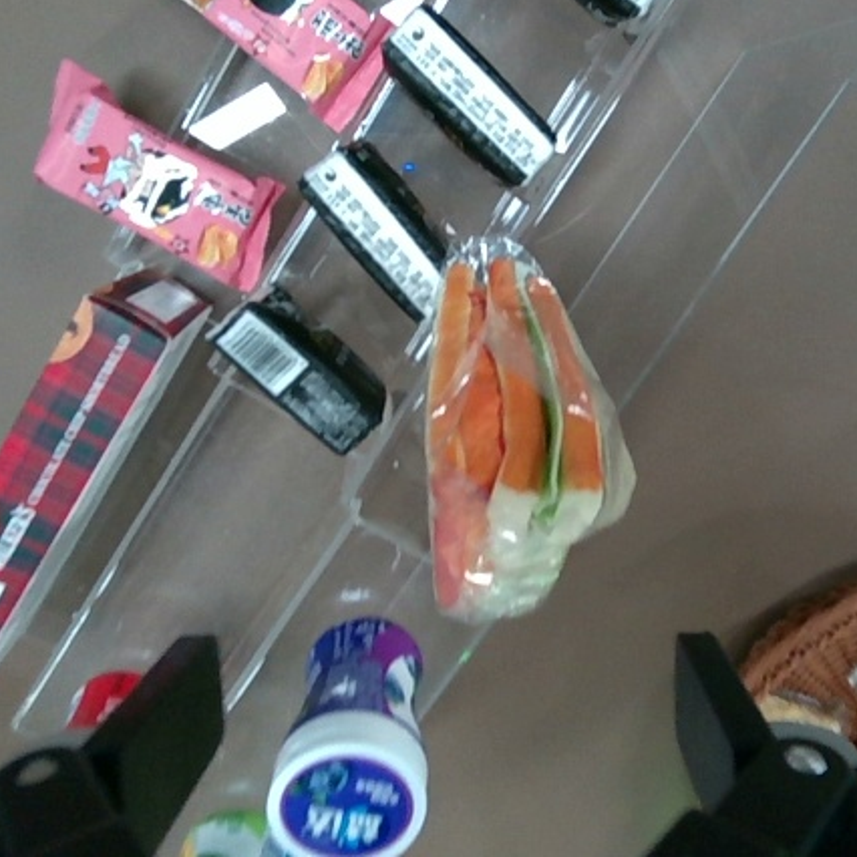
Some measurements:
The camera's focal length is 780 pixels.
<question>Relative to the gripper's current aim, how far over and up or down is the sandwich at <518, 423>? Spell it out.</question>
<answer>right: one centimetre, then up: three centimetres</answer>
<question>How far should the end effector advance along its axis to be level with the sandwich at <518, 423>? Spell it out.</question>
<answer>eight centimetres</answer>
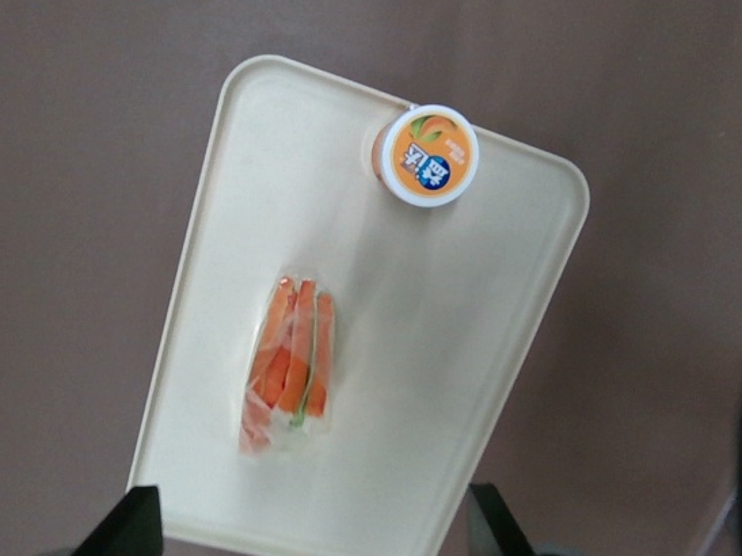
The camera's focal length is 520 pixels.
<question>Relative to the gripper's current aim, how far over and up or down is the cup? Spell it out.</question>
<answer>right: five centimetres, then up: twelve centimetres</answer>
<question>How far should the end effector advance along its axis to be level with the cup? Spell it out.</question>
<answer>fourteen centimetres</answer>
